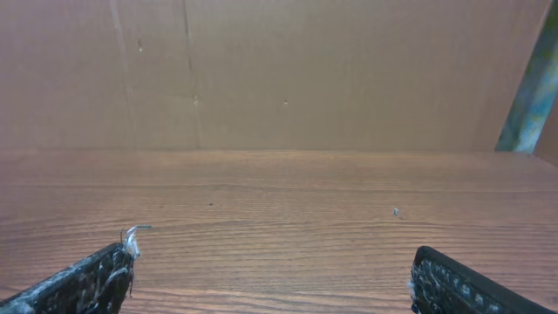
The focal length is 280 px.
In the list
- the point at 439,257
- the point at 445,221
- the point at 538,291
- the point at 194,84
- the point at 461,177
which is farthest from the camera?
the point at 194,84

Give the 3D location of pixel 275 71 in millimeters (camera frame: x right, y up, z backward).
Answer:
(-1, 170, -575)

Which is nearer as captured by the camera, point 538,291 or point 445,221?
point 538,291

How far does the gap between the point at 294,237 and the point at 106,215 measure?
0.283m

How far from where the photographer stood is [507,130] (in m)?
0.610

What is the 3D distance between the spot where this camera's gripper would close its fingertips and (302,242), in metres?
0.288

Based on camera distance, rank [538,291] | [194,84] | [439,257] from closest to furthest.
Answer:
[439,257] → [538,291] → [194,84]

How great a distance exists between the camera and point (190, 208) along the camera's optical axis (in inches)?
17.24

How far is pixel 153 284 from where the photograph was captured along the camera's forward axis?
0.309m

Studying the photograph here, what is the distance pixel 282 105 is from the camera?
1.977 ft

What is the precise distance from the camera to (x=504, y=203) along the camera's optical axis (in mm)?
445

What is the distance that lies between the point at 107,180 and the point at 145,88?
0.680 ft

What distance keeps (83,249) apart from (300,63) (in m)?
0.473

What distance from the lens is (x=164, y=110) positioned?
2.014 feet

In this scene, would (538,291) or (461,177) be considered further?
(461,177)

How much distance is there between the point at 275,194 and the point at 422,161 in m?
0.329

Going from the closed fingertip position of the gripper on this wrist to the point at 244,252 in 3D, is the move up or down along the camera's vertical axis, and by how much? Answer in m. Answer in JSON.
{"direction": "down", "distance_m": 0.086}

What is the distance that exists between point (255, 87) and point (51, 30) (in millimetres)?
417

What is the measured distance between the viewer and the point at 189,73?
1.905ft

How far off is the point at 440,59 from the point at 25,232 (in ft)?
2.471

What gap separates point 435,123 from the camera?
0.608 m

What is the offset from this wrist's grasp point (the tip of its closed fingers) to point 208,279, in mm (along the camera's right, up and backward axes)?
(-76, -104, -221)

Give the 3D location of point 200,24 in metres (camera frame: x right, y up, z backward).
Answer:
(-0.145, 0.252, -0.542)

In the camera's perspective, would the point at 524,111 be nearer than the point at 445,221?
No

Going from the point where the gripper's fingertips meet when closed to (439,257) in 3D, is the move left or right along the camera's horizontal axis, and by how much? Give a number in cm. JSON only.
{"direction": "right", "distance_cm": 4.8}

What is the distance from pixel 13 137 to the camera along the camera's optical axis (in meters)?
0.649

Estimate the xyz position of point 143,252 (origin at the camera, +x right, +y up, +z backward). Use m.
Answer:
(-0.167, -0.121, -0.353)
